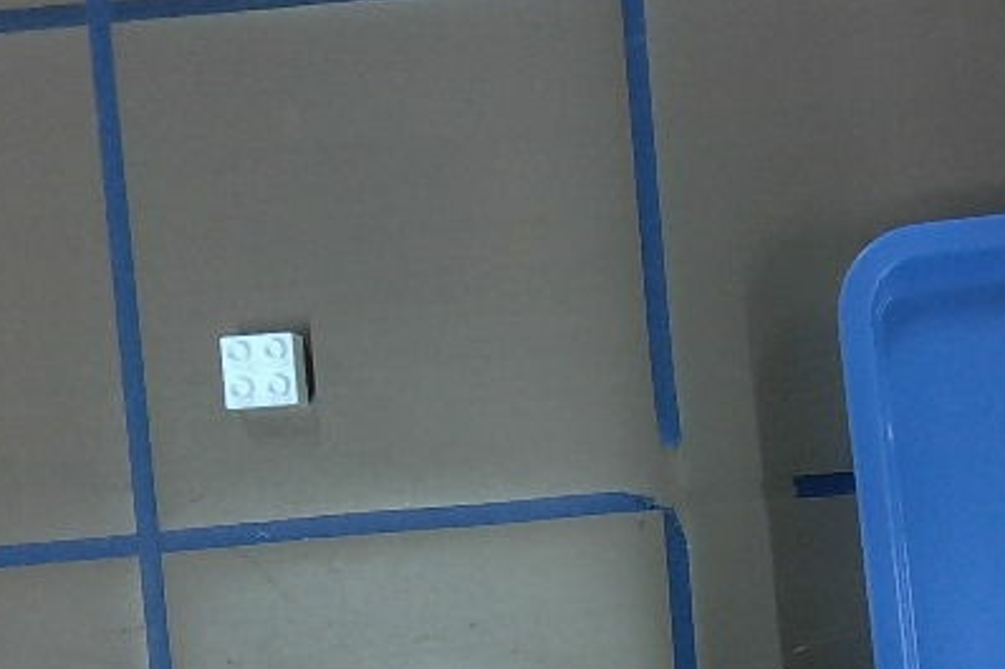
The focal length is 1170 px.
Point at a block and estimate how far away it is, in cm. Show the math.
Position in the image: (266, 364)
Edges: (224, 374), (305, 368)
Span in pixels = sqrt((305 - 224)^2 + (374 - 368)^2) = 81 px
Physical span ≈ 3.7 cm
Distance from the camera = focal length * physical span / span in pixels = 1170 * 3.7 / 81 = 53.4 cm
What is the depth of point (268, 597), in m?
0.55
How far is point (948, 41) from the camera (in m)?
0.54
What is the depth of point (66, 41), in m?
0.54
